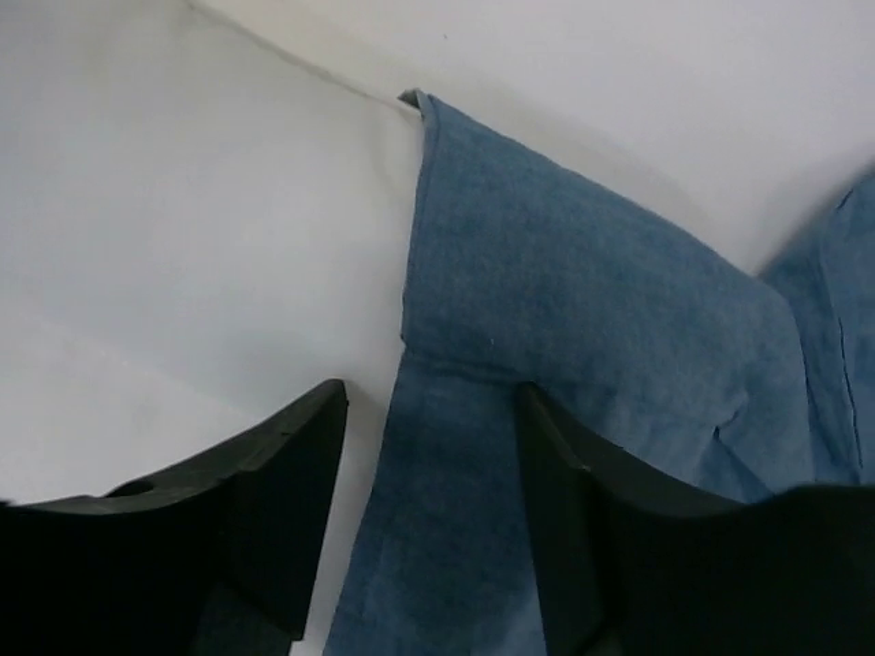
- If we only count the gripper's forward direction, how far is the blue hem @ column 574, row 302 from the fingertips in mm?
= 26
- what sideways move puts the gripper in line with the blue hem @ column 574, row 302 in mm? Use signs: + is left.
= -41
